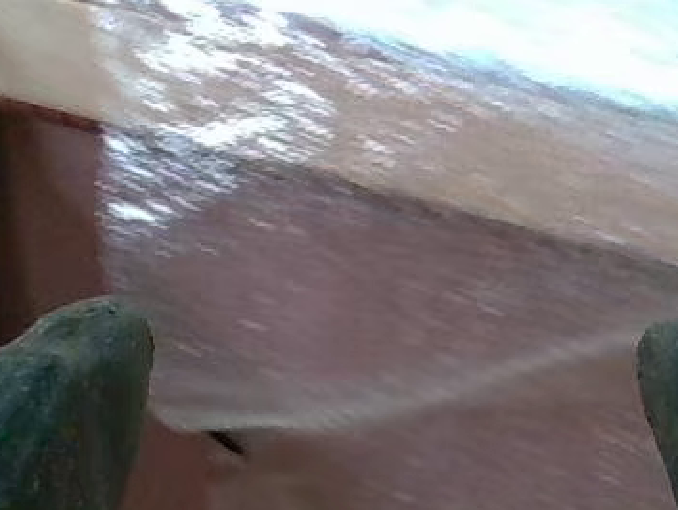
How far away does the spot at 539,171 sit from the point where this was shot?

34.9 centimeters

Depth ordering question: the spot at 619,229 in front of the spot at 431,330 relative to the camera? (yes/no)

Yes

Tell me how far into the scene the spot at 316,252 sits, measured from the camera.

41.4 centimeters

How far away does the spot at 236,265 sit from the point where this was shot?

43.3 centimeters

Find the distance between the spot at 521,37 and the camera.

33.6 centimeters

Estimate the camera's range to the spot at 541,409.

42.5 centimeters

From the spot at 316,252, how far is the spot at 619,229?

15.4 centimeters

